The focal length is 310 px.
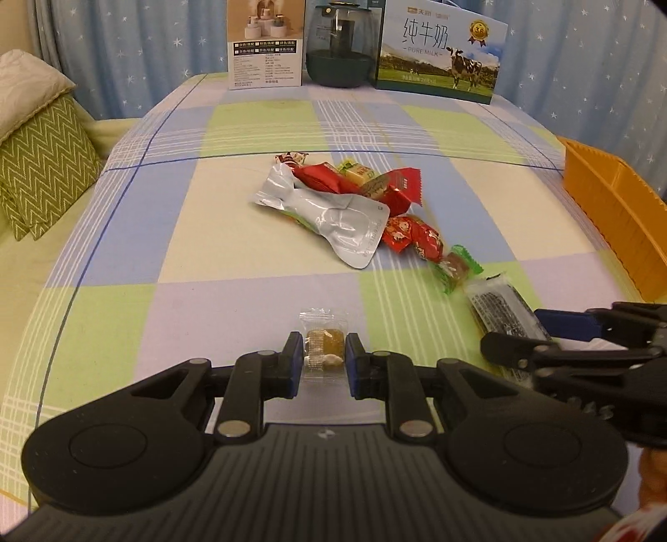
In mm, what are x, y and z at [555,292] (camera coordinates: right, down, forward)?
(202, 25, 219)

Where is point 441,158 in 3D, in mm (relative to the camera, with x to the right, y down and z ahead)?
(141, -129, 348)

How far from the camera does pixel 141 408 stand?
2.34 inches

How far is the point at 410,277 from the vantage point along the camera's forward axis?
22.1 cm

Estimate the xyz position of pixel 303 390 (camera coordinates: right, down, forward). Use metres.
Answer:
(-0.012, 0.070, 0.162)

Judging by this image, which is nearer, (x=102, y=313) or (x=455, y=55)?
(x=102, y=313)

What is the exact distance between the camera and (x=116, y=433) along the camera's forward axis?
0.05 meters

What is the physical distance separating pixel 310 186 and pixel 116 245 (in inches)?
6.87

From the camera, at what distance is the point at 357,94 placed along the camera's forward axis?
490 mm

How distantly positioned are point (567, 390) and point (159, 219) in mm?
310

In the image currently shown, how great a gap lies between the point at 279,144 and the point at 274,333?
0.24 m

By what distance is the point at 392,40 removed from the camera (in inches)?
17.92

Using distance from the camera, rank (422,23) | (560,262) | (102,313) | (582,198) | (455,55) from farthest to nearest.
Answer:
(455,55) > (422,23) > (582,198) > (560,262) > (102,313)

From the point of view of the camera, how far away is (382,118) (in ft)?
1.36

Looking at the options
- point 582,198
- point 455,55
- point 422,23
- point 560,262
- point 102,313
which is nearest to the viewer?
point 102,313

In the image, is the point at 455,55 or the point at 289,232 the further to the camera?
the point at 455,55

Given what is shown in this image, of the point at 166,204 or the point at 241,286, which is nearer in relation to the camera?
the point at 241,286

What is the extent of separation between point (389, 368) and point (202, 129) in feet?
1.29

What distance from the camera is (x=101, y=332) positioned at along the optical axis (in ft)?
0.56

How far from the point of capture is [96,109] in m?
0.90

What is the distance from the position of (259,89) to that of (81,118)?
35.59 inches

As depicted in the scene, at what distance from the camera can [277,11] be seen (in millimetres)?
393

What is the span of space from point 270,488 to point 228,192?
0.27 meters
